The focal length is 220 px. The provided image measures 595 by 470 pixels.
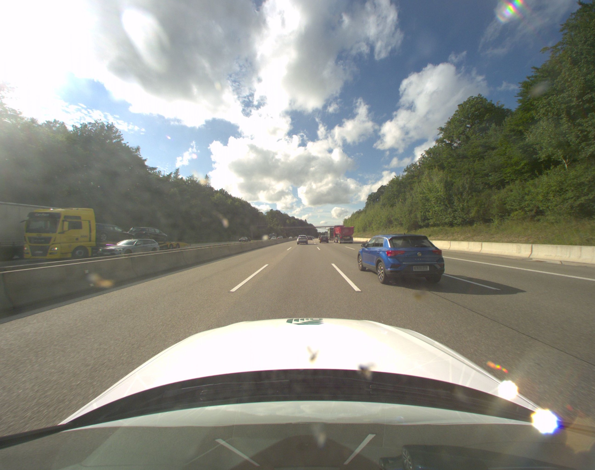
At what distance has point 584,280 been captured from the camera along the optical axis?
6959mm

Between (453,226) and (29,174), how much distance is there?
59.4 metres

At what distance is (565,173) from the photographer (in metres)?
15.7

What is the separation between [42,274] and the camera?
5.57 metres

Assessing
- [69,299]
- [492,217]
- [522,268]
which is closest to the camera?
[69,299]

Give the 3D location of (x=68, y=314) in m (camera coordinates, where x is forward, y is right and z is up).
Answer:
(4.44, -4.66, -1.60)

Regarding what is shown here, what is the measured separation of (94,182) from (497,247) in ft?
189

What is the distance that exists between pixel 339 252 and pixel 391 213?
3955cm

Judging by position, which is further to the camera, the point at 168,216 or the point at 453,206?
the point at 168,216

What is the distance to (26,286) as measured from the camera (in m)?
5.21

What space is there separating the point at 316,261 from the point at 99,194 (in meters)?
46.8

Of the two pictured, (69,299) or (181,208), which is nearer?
(69,299)

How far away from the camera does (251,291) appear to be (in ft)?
20.4

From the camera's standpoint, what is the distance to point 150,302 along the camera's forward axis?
5246mm

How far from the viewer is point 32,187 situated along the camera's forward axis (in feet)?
91.4

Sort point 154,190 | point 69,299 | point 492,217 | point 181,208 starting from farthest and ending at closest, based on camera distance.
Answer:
point 181,208 > point 154,190 > point 492,217 > point 69,299

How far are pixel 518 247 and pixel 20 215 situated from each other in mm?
33863

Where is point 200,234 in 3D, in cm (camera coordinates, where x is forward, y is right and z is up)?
(6747, -3051, -15)

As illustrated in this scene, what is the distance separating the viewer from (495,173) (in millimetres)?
35201

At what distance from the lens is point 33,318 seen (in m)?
4.33

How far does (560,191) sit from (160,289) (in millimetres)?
26057

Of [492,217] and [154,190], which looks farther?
[154,190]

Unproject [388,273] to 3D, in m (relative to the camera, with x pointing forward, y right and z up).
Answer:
(6.21, 2.42, -1.10)
